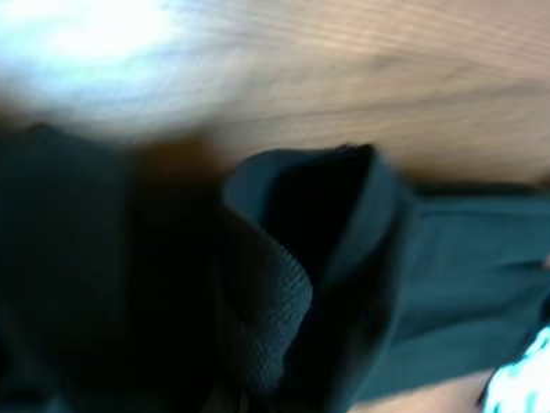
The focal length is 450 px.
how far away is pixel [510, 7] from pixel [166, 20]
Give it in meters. 0.246
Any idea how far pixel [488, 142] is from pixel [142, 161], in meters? 0.275
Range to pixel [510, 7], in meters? 0.316
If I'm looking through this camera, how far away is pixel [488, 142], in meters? 0.360
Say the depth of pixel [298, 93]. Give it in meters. 0.249
